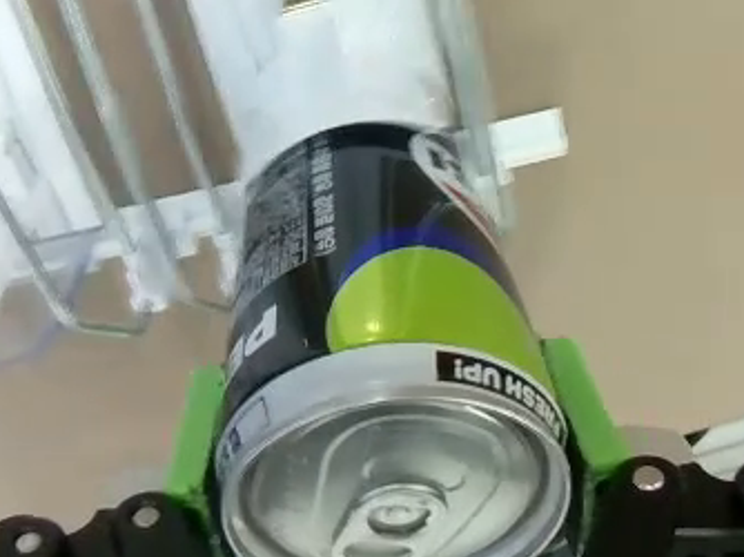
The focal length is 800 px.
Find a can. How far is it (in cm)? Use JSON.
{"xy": [390, 448], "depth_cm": 10.9}
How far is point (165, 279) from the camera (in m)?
0.269
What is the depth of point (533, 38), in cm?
23.9
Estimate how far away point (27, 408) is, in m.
0.298
